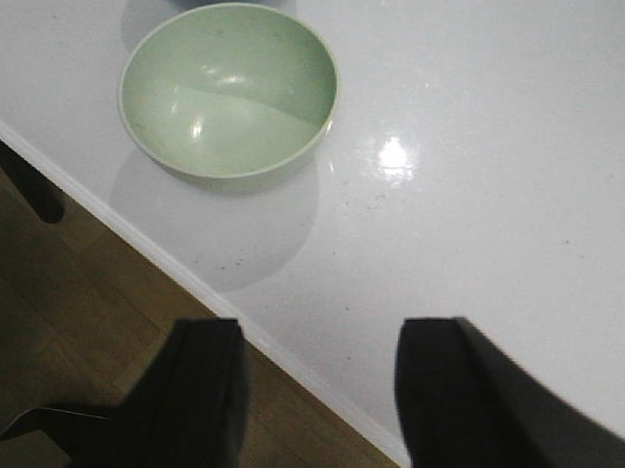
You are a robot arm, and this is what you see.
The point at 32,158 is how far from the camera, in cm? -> 39.5 cm
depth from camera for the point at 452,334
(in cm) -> 10.5 cm
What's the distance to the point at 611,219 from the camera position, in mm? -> 382 mm
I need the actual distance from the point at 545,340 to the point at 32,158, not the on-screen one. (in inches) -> 13.8 in
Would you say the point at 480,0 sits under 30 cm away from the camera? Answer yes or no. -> no
